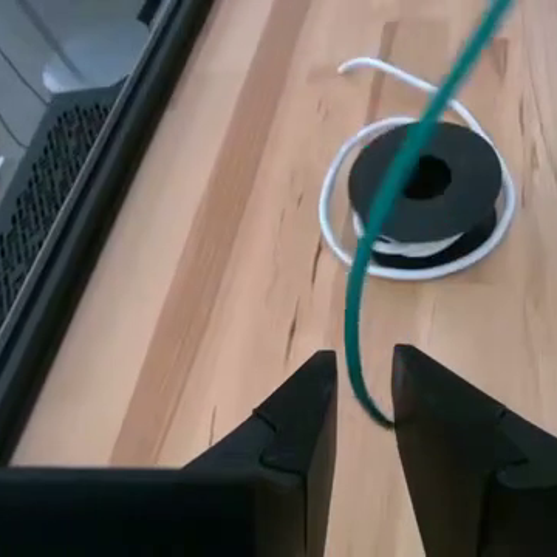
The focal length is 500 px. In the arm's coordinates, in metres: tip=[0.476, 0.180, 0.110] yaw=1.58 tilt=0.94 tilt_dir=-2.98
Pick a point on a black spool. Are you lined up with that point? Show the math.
Black spool: at (446, 201)
Where the gripper would land if lowered vertically: (407, 475)
Gap right in the picture ≈ 0.029 m
Gap up in the picture ≈ 0.103 m
Picture right, in the arm's axes = (cos(yaw), sin(yaw)) = (cos(1.58), sin(1.58)) = (-0.009, 1.000)
Picture up, in the arm's axes = (-sin(yaw), cos(yaw)) = (-1.000, -0.009)
Move = gap right × picture right + gap up × picture up = 0.029 × (-0.009, 1.000) + 0.103 × (-1.000, -0.009) = (-0.103, 0.028) m
New position = tip + move = (0.476, 0.180) + (-0.103, 0.028) = (0.373, 0.208) m
Distance to move = √((-0.103)² + 0.028²) = 0.107 m
Lined up (within 0.02 m)? 0.107 ≥ 0.02, so no
